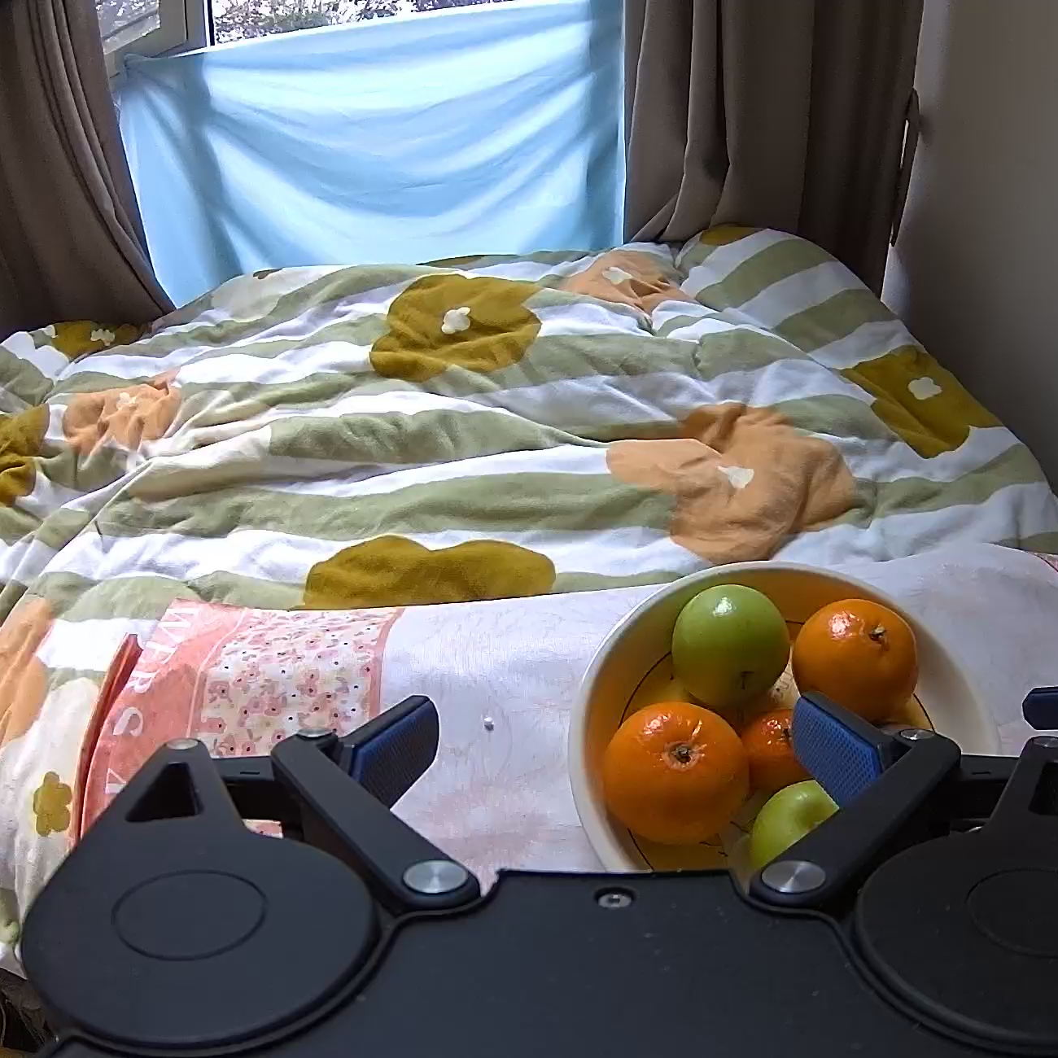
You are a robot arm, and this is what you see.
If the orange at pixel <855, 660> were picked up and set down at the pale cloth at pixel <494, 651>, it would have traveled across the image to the left.
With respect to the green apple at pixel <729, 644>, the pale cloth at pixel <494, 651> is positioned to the left in the frame.
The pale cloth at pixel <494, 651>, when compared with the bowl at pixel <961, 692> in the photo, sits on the left.
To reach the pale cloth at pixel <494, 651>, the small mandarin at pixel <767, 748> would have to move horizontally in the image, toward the left.
